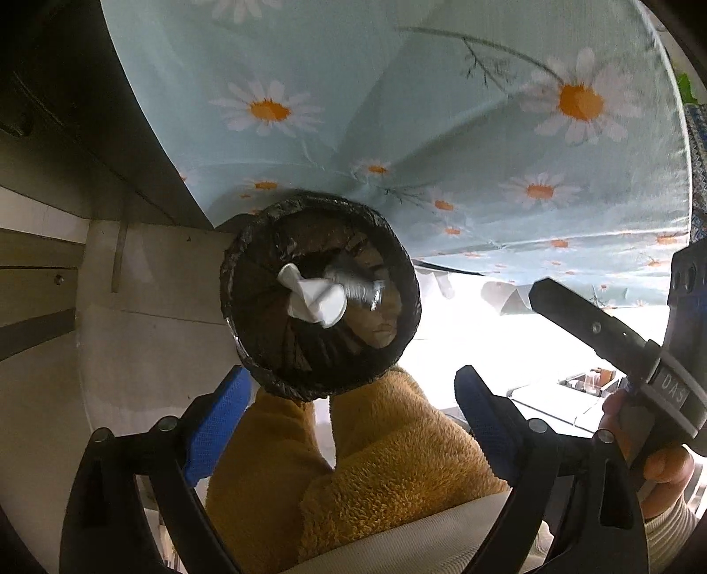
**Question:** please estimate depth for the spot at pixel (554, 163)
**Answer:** Approximately 113 mm

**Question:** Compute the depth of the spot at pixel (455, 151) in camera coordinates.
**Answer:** Approximately 143 mm

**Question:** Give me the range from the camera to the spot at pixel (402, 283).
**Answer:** Approximately 377 mm

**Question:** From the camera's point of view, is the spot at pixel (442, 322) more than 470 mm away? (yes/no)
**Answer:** Yes

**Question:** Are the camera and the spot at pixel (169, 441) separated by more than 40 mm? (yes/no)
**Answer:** Yes

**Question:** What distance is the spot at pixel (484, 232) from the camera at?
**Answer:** Approximately 276 mm

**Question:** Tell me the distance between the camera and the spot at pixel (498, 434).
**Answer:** Approximately 68 mm

